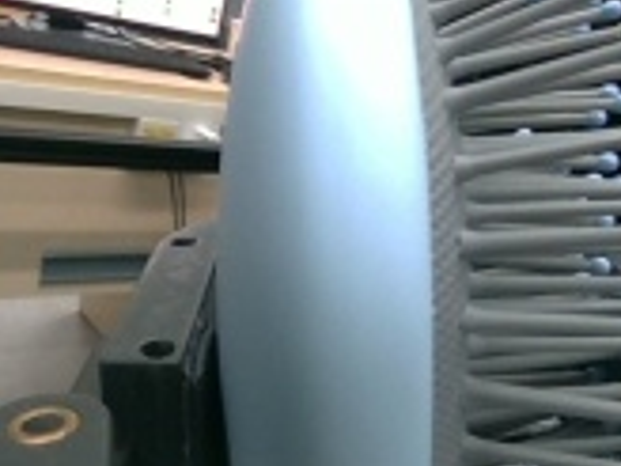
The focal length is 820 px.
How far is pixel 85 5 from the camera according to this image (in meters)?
1.649

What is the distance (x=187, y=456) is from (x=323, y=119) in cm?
3.5

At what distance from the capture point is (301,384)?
7.0cm

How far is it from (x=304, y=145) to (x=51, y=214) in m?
1.446

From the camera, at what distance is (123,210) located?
1.515 m

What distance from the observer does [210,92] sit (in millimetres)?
1545

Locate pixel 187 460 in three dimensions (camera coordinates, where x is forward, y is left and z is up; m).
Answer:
(0.079, 0.012, -0.022)

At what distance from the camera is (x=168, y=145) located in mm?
1156

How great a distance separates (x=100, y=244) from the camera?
4.989ft

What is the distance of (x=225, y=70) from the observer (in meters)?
1.716

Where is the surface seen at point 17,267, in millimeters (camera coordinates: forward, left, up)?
(1450, 517, -60)

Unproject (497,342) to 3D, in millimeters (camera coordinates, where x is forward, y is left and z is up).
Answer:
(83, -19, -11)

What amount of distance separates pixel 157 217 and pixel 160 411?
1507mm

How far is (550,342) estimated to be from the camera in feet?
0.272

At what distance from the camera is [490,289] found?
0.084 meters
